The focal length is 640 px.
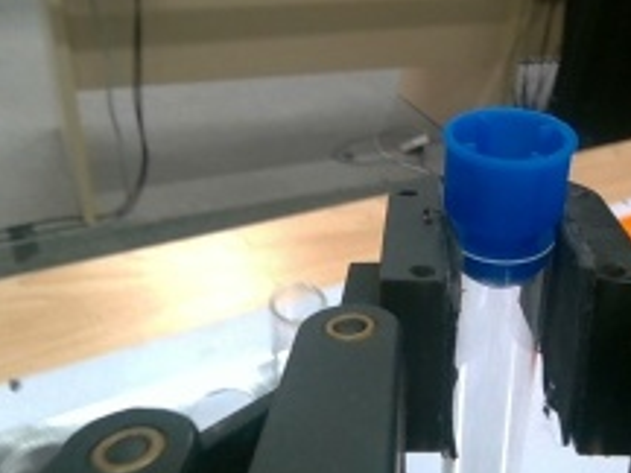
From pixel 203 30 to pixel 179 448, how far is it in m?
1.47

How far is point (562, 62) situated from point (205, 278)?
1.26 m

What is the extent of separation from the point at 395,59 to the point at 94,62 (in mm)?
729

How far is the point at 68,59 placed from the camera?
4.556 ft

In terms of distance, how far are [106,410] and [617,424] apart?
0.792 ft

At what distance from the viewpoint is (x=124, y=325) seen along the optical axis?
1.166 ft

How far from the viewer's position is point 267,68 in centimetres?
155.1

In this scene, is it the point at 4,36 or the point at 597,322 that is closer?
the point at 597,322

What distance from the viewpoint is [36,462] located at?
17.7cm

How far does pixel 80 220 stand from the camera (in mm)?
1610

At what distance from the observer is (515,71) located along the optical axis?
5.805 ft

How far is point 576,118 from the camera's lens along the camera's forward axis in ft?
4.59

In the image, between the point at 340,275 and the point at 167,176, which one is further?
the point at 167,176

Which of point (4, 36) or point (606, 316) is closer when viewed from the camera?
point (606, 316)

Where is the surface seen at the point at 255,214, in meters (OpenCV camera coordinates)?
(-0.143, -0.056, 1.659)

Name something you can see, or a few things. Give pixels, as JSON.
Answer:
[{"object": "clear tube", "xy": [486, 427]}]

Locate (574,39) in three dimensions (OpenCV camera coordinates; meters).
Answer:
(0.580, -0.445, 1.342)

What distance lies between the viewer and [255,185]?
1.78 metres
